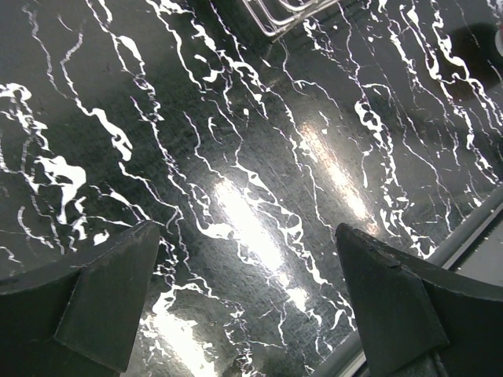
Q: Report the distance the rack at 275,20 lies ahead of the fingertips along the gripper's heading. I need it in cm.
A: 27
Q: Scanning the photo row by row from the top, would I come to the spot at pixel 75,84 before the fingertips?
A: yes
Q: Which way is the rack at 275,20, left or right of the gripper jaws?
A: right
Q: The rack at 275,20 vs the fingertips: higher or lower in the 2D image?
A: higher
